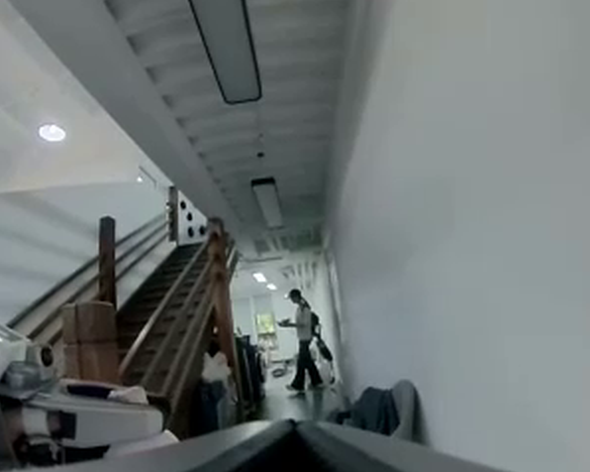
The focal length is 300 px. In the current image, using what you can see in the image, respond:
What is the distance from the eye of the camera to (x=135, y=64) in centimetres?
147.1

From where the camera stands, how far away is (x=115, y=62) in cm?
128.1

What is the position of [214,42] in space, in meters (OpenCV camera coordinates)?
(-0.328, -0.802, 1.125)

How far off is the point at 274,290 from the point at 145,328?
3639 millimetres

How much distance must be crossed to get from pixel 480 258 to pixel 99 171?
15.073 feet

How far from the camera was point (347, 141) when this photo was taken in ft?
6.408

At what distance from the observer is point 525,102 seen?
41.7cm

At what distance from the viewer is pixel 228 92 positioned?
1420mm

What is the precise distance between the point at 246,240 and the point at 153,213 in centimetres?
182.9

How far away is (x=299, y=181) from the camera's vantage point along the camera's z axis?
10.923 ft

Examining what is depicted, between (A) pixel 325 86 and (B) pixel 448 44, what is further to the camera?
(A) pixel 325 86

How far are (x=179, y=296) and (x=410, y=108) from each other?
1853 millimetres

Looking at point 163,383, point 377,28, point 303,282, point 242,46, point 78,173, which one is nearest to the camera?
point 377,28

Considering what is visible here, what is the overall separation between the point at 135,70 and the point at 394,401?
7.163 feet

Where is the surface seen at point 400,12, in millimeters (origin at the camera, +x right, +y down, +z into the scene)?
(327, -714, 819)

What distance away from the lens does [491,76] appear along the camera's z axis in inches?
19.29

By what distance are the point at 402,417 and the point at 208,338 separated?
2139mm

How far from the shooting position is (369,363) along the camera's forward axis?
2082 mm

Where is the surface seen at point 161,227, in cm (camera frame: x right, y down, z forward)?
(-242.5, -19.5, 519.8)

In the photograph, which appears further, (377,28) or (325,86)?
(325,86)

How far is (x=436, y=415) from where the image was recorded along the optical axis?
0.892 m

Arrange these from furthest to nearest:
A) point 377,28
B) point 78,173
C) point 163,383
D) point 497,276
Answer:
1. point 78,173
2. point 163,383
3. point 377,28
4. point 497,276
